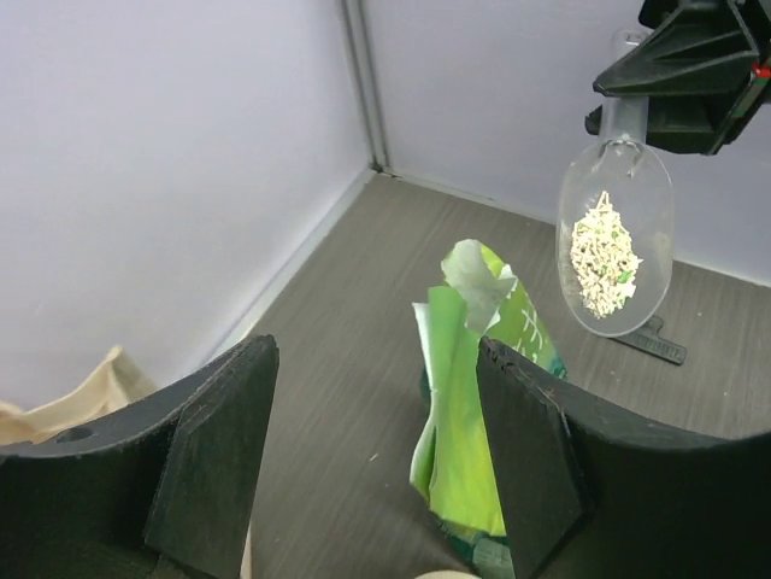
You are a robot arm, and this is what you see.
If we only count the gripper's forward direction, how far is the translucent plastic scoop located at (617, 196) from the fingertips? About 4.8 in along the axis.
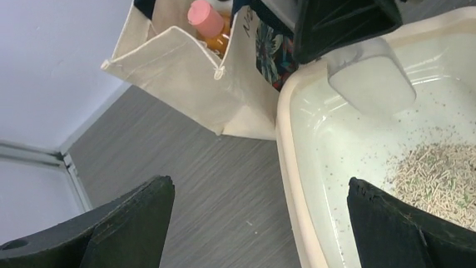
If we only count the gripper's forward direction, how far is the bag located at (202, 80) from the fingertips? About 8.1 in along the axis.
